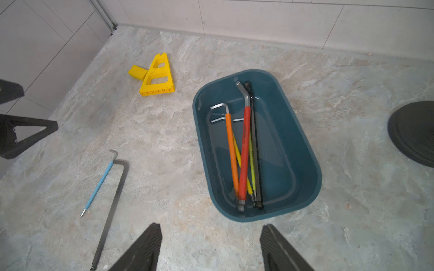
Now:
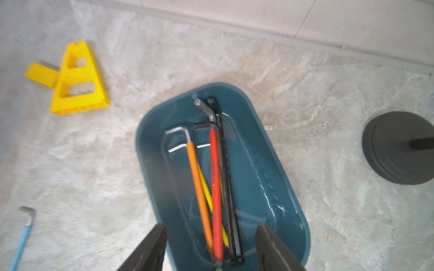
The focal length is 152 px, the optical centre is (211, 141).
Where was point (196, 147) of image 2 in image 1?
[232, 119]
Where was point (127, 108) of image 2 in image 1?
[185, 93]
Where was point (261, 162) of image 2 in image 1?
[285, 130]
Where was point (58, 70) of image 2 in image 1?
[147, 69]
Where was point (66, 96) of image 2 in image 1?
[149, 84]
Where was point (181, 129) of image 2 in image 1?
[222, 104]
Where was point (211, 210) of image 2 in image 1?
[239, 165]
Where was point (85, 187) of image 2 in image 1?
[150, 142]
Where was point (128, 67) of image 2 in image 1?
[190, 68]
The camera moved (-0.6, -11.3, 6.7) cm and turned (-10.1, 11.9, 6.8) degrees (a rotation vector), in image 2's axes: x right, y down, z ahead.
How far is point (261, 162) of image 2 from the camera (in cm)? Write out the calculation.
Same point in image 1: (285, 130)
Lens distortion: small
Without the rotation = (285, 130) rotated by (10.1, -11.9, -6.8) degrees = (248, 98)
Shift in y = 98 − 162 = -64 px
Pixels from centre = 98 − 141 = -43 px
Depth = (focal length × move down − pixels from centre × move ahead) / shift = (152 × (-11.3) − (-43) × 6.7) / (-64) = (-1717.6 − (-288.1)) / (-64) = -1429.5 / (-64) = 22.3 cm
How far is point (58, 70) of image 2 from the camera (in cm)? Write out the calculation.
Same point in image 1: (147, 69)
Lens distortion: small, but non-square pixels can throw off triangulation
Depth by eye ≈ 30.8 cm
